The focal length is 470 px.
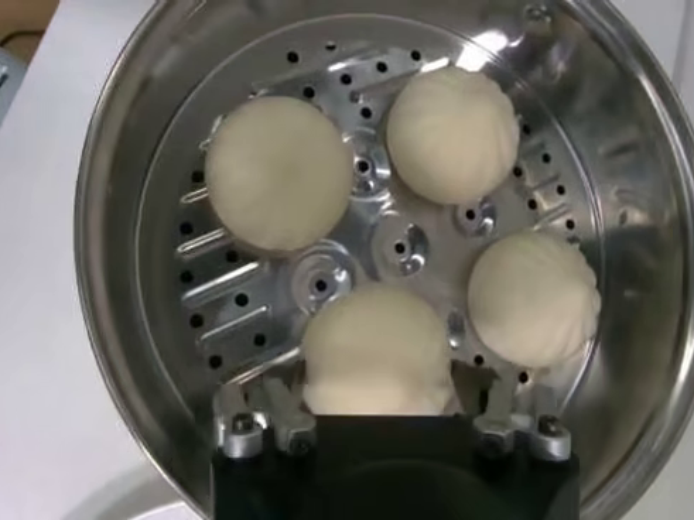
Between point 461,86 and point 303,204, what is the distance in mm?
108

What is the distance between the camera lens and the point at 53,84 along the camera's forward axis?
0.38 m

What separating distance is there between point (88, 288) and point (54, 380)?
0.23 m

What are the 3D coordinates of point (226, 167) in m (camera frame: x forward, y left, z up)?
(0.224, 0.057, 0.044)

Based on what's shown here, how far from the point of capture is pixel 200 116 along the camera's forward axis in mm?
250

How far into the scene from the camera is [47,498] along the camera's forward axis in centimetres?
34.0

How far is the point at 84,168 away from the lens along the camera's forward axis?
175mm

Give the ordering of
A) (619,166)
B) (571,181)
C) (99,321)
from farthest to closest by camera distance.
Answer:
(571,181) > (619,166) > (99,321)

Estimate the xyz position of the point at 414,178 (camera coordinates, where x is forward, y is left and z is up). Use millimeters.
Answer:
(263, -38, 46)

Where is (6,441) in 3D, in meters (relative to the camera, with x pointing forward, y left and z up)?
(0.339, 0.245, -0.131)

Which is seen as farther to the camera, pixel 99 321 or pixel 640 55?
pixel 640 55

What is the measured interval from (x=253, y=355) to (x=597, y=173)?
0.752 feet

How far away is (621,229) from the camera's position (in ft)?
0.88

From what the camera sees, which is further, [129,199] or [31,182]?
[31,182]

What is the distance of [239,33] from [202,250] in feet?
0.37

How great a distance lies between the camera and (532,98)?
11.64 inches

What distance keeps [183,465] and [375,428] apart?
0.10 meters

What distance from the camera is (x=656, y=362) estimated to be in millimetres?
228

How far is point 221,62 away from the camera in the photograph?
0.25 metres

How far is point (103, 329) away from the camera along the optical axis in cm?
16.9

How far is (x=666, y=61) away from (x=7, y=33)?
1274mm

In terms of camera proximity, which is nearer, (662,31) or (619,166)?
(619,166)

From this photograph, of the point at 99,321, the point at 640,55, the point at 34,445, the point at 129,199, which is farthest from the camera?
the point at 34,445
